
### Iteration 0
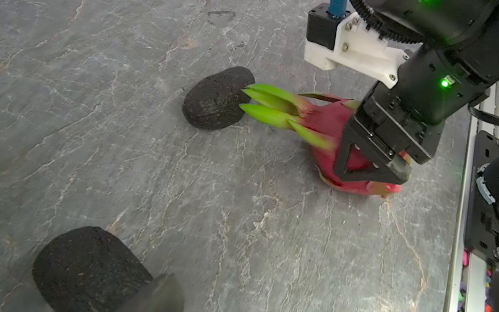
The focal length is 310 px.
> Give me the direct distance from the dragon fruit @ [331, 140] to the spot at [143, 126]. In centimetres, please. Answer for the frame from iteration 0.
Roughly 19.6 centimetres
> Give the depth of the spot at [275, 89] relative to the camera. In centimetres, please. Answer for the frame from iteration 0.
Roughly 31.0 centimetres

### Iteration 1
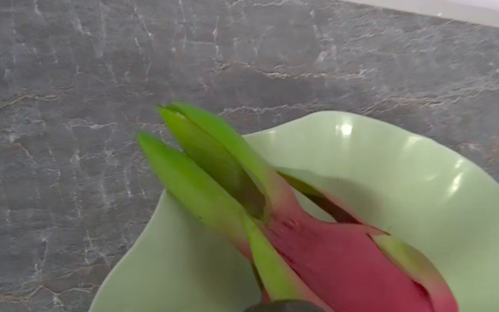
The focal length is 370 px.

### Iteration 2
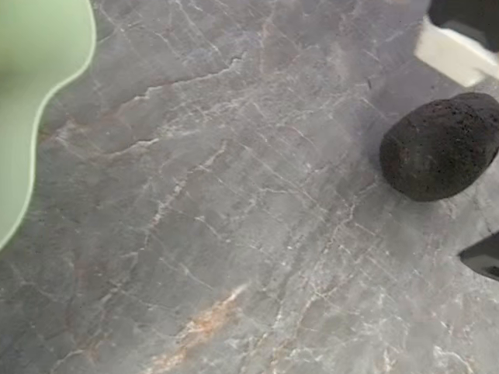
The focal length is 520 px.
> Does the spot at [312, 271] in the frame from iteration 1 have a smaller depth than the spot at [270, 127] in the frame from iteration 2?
Yep
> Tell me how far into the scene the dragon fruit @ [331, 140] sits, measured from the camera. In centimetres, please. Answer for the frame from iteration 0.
Roughly 28.6 centimetres
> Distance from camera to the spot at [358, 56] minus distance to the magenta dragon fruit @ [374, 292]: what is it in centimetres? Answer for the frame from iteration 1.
Roughly 15.3 centimetres
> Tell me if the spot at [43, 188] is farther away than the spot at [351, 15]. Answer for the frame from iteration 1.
Nope
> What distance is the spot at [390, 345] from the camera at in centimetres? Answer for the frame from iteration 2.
Roughly 26.2 centimetres
